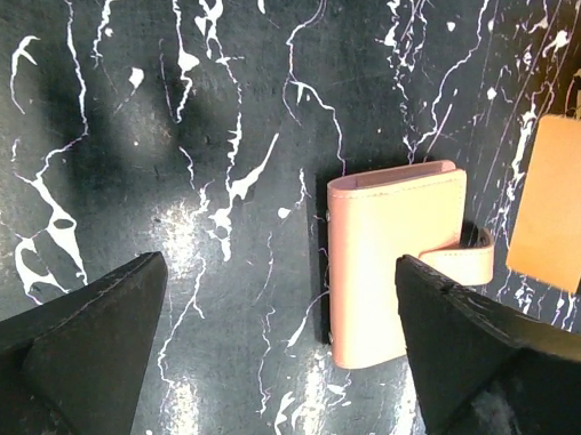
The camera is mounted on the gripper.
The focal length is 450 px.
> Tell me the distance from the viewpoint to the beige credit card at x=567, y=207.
212 mm
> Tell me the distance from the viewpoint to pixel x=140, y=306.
124 mm
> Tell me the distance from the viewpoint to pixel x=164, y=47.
171 mm
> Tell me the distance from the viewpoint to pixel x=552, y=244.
221 mm
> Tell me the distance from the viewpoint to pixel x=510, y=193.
281 mm
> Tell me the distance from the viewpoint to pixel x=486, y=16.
228 mm
